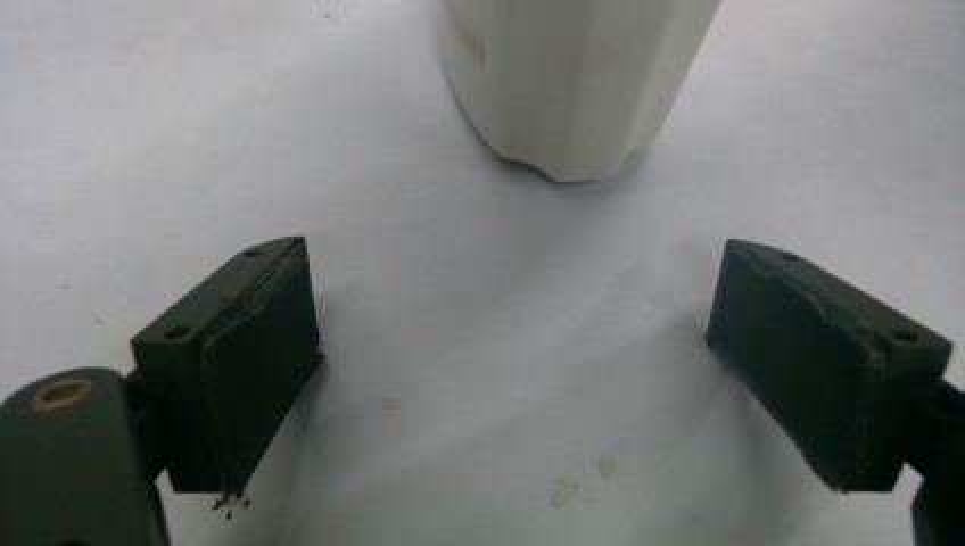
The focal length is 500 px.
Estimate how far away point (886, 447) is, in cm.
6.3
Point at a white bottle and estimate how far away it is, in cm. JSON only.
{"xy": [567, 69], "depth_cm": 8.9}
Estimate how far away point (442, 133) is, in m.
0.126
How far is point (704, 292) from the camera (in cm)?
10.9
